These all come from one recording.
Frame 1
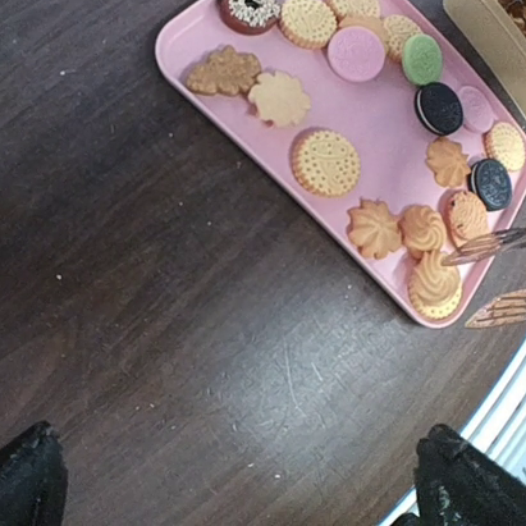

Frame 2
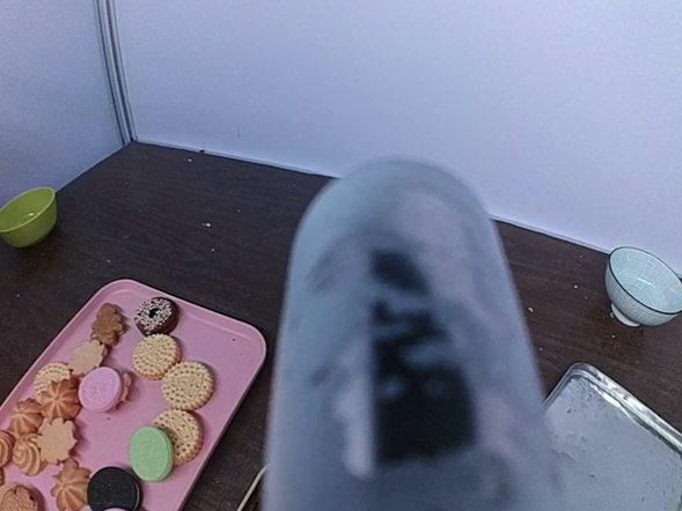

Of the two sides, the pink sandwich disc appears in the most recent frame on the left.
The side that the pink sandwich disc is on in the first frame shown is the right.
